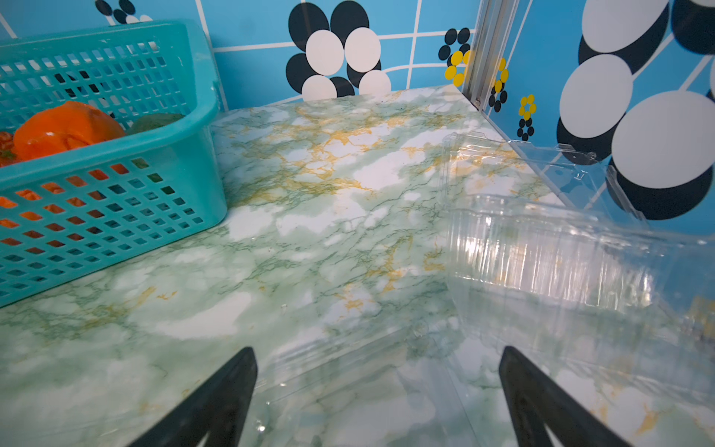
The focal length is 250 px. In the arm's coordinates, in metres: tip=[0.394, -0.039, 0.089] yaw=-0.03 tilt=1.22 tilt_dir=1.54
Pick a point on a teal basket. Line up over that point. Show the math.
Teal basket: at (95, 203)
Going straight down, the gripper lands at: (370, 401)
Error right in the picture ≈ -0.183 m
Error up in the picture ≈ 0.088 m
Picture right, in the arm's axes = (cos(yaw), sin(yaw)) = (cos(-0.03), sin(-0.03)) = (1.000, -0.030)
Picture up, in the arm's axes = (-sin(yaw), cos(yaw)) = (0.030, 1.000)
Move = error right × picture right + error up × picture up = -0.183 × (1.000, -0.030) + 0.088 × (0.030, 1.000) = (-0.180, 0.093) m
Target = tip + move = (0.394, -0.039) + (-0.180, 0.093) = (0.214, 0.054) m
Distance to move = √((-0.180)² + 0.093²) = 0.203 m
Lined up before the move (within 0.02 m)? 0.203 ≥ 0.02, so no
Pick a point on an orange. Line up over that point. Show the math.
Orange: at (78, 118)
Going straight down, the gripper lands at: (370, 401)
Error right in the picture ≈ -0.275 m
Error up in the picture ≈ 0.190 m
Picture right, in the arm's axes = (cos(yaw), sin(yaw)) = (cos(-0.03), sin(-0.03)) = (1.000, -0.030)
Picture up, in the arm's axes = (-sin(yaw), cos(yaw)) = (0.030, 1.000)
Move = error right × picture right + error up × picture up = -0.275 × (1.000, -0.030) + 0.190 × (0.030, 1.000) = (-0.269, 0.198) m
Target = tip + move = (0.394, -0.039) + (-0.269, 0.198) = (0.125, 0.159) m
Distance to move = √((-0.269)² + 0.198²) = 0.334 m
Lined up before the move (within 0.02 m)? 0.334 ≥ 0.02, so no
